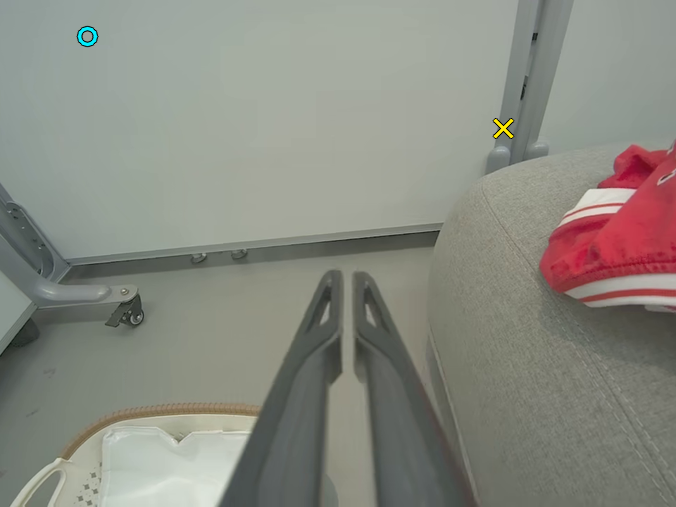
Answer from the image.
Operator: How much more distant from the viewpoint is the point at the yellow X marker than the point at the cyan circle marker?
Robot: The point at the yellow X marker sits 0.103 m further back.
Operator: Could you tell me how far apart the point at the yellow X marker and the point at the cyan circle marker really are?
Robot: It's about 0.677 m.
